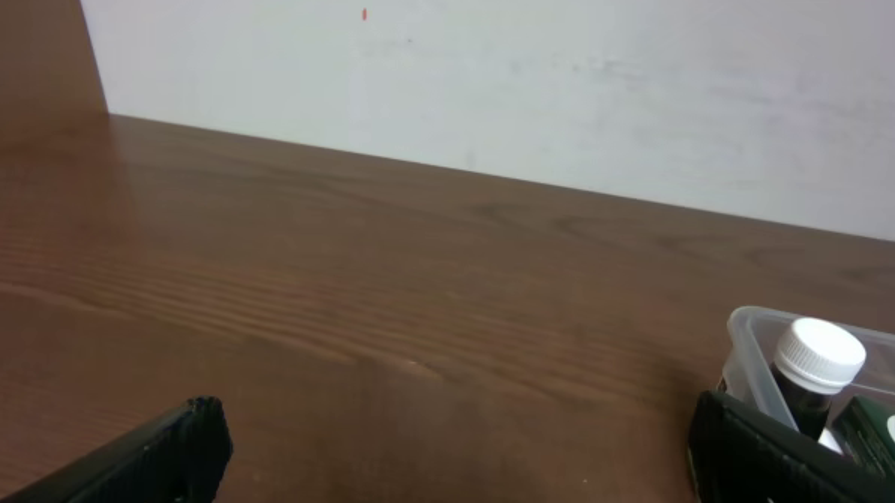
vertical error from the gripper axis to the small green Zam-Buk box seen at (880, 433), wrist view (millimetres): 114 down
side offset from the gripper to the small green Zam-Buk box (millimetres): 212 right
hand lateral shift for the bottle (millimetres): 159 right
